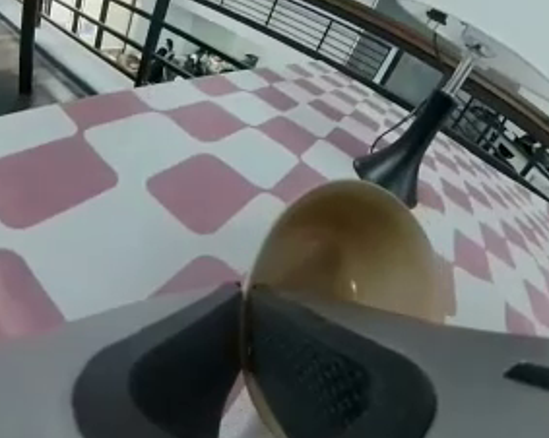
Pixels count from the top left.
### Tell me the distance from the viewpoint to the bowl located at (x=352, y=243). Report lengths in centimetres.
16 cm

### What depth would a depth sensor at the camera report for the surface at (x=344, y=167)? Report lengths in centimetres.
36 cm

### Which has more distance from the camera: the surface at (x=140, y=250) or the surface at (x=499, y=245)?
the surface at (x=499, y=245)

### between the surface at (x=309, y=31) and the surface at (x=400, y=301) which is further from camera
the surface at (x=309, y=31)

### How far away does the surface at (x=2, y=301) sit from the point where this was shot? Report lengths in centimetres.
11 cm

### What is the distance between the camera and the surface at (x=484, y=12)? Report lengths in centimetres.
17 cm

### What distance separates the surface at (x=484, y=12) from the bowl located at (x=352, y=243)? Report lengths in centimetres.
22 cm

